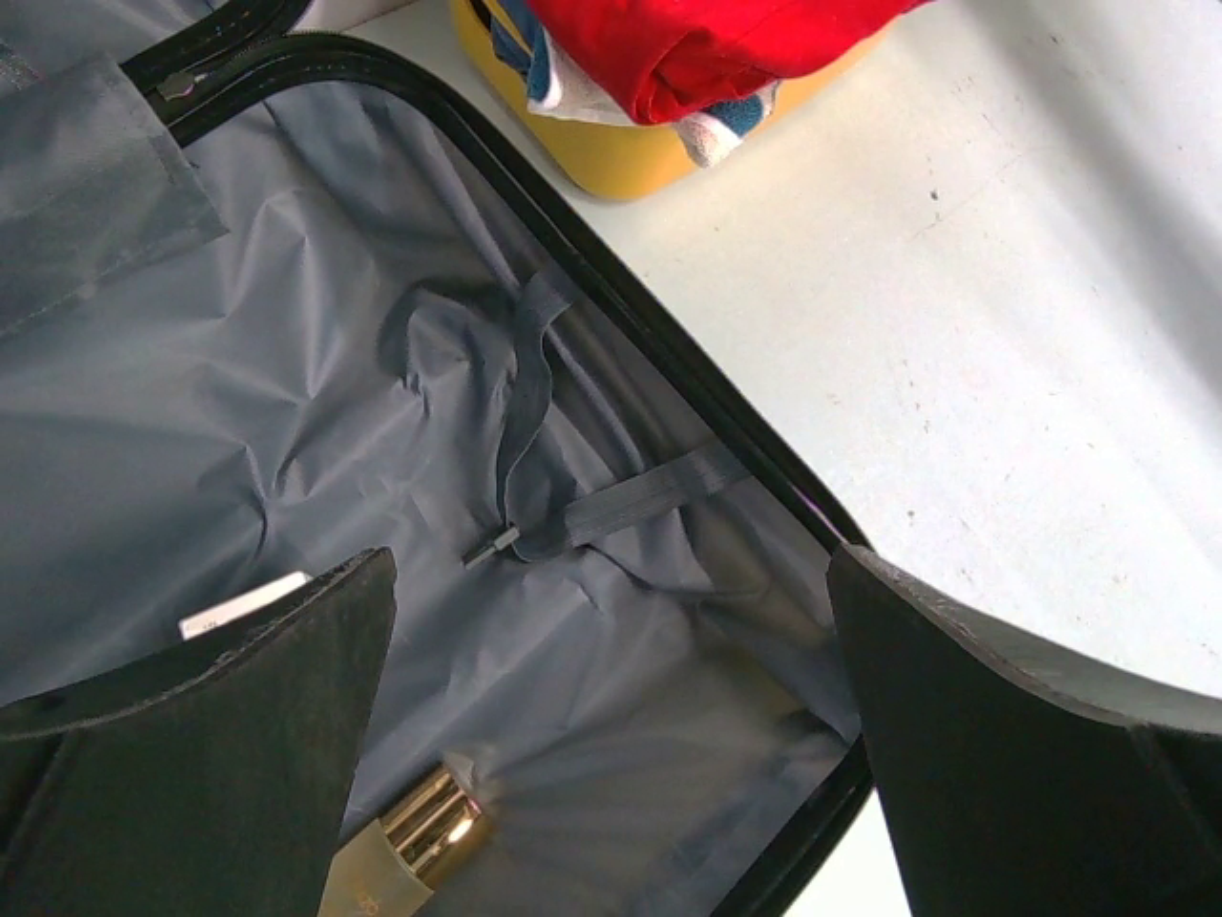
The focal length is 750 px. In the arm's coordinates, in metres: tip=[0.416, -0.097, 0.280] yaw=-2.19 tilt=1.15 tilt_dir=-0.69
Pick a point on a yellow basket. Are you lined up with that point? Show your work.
Yellow basket: at (621, 163)
Where the gripper would land if lowered vertically: (542, 621)
Error right in the picture ≈ 0.040 m
Error up in the picture ≈ 0.258 m
Picture right, in the arm's axes = (cos(yaw), sin(yaw)) = (cos(-2.19), sin(-2.19)) = (-0.580, -0.814)
Picture up, in the arm's axes = (-sin(yaw), cos(yaw)) = (0.814, -0.580)
Move = error right · picture right + error up · picture up = 0.040 · (-0.580, -0.814) + 0.258 · (0.814, -0.580) = (0.187, -0.182) m
Target = tip + move = (0.416, -0.097) + (0.187, -0.182) = (0.603, -0.279) m
Length of the move = √(0.187² + (-0.182)²) = 0.261 m
Lined up (within 0.02 m)? 0.261 ≥ 0.02, so no
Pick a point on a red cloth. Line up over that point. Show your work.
Red cloth: at (669, 58)
Where the gripper would land if lowered vertically: (542, 621)
Error right in the picture ≈ 0.038 m
Error up in the picture ≈ 0.210 m
Picture right, in the arm's axes = (cos(yaw), sin(yaw)) = (cos(-2.19), sin(-2.19)) = (-0.580, -0.814)
Picture up, in the arm's axes = (-sin(yaw), cos(yaw)) = (0.814, -0.580)
Move = error right · picture right + error up · picture up = 0.038 · (-0.580, -0.814) + 0.210 · (0.814, -0.580) = (0.149, -0.153) m
Target = tip + move = (0.416, -0.097) + (0.149, -0.153) = (0.565, -0.250) m
Length of the move = √(0.149² + (-0.153)²) = 0.214 m
Lined up to begin with (within 0.02 m)? 0.214 ≥ 0.02, so no
